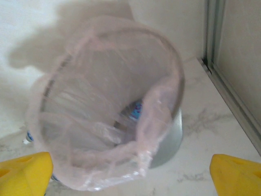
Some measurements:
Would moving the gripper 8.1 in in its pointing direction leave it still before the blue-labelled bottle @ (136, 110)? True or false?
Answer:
True.
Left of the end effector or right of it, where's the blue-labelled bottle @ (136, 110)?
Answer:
Right.
